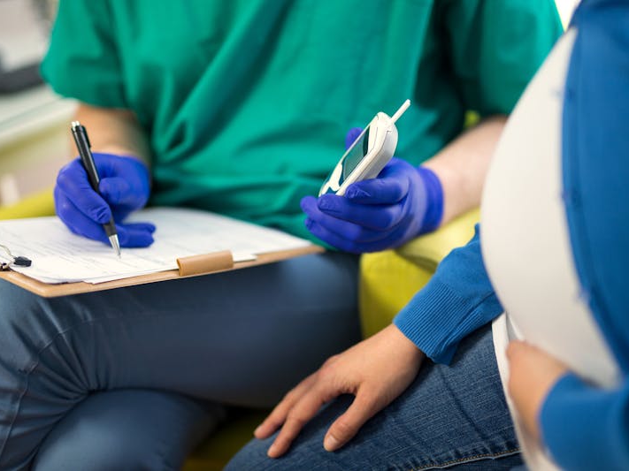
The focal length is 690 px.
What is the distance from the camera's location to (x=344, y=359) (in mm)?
708

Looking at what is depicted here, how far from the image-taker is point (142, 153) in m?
0.99

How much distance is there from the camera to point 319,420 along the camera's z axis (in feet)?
2.37

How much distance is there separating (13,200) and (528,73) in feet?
4.86

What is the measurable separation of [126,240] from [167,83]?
265 millimetres

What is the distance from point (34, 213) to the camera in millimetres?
954

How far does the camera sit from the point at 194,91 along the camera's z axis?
0.91 meters

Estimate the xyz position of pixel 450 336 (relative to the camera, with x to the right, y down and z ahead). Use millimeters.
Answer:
(126, 93, 643)

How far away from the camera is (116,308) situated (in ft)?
2.45

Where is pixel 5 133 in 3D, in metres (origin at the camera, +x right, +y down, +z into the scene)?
(-0.56, -0.19, 1.26)

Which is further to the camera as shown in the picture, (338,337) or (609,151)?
(338,337)

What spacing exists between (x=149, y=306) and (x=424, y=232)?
1.06 ft

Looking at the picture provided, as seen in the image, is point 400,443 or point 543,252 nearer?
point 543,252

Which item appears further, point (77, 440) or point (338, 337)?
point (338, 337)

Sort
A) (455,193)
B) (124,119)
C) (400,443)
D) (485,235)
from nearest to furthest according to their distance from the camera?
(485,235)
(400,443)
(455,193)
(124,119)

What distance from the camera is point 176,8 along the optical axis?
0.88m

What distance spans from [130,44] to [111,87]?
82 mm

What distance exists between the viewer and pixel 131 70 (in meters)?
0.93

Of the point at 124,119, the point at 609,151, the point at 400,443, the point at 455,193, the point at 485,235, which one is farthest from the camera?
the point at 124,119

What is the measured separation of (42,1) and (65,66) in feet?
3.18

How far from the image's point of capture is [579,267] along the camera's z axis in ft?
1.36

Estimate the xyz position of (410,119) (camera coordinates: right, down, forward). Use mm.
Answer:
(126, -152, 908)

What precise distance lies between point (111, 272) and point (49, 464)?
9.2 inches
